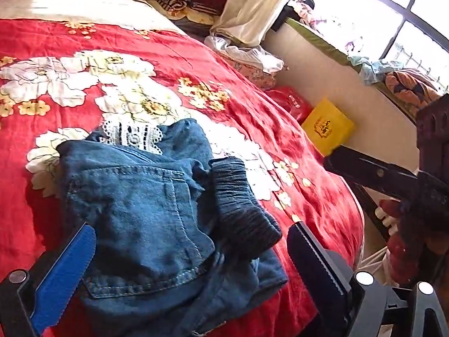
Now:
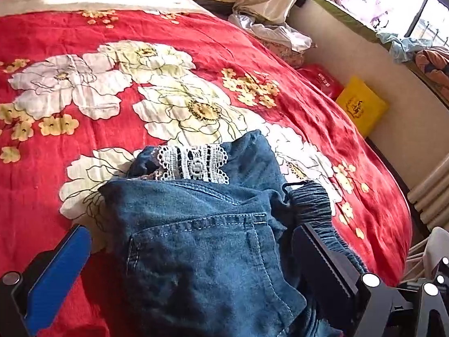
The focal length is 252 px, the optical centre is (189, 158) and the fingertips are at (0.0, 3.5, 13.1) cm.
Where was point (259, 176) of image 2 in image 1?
[190, 154]
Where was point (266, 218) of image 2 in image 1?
[184, 177]
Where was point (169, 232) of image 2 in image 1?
[101, 173]
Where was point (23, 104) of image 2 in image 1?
[8, 90]
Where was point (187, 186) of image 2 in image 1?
[122, 149]
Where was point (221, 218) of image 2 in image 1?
[142, 168]
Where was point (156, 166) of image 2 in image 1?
[102, 135]
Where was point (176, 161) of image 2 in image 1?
[118, 132]
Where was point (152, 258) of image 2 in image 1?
[85, 191]
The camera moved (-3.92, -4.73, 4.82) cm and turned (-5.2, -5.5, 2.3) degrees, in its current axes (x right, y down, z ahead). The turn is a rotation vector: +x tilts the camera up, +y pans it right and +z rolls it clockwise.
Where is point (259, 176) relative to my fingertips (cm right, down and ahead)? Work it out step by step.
Match in image 1: (190, 154)
Lens distortion: small
Corrected for the turn = (190, 154) rotated by (5.2, 5.5, -2.3) degrees = (214, 130)
Shift in y = 130 - 176 = -46 px
Pixels from centre = 130 - 158 = -28 px
Depth = (focal length · move down - pixels from centre · move ahead) / shift = (252 · (-4.73) - (-28) · 4.82) / (-46) = (-1191.96 - (-134.96)) / (-46) = -1057 / (-46) = 23.0 cm
Right of the camera ≈ 6.6 cm
Down from the camera ≈ 1.7 cm
From the fingertips = (right, down, depth) - fingertips = (6.6, 1.7, 23.0) - (0.0, 3.5, 13.1) = (6.6, -1.8, 9.9) cm
Between the fingers? no
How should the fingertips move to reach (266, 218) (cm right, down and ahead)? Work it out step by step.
Match in image 1: (184, 177)
Lens distortion: small
Corrected for the turn = (184, 177) rotated by (5.2, 5.5, -2.3) degrees = (209, 154)
Shift in y = 154 - 218 = -64 px
Pixels from centre = 154 - 158 = -4 px
Depth = (focal length · move down - pixels from centre · move ahead) / shift = (252 · (-4.73) - (-4) · 4.82) / (-64) = (-1191.96 - (-19.28)) / (-64) = -1172.68 / (-64) = 18.3 cm
Right of the camera ≈ 5.9 cm
Down from the camera ≈ 4.6 cm
From the fingertips = (right, down, depth) - fingertips = (5.9, 4.6, 18.3) - (0.0, 3.5, 13.1) = (5.9, 1.1, 5.2) cm
Between the fingers? no
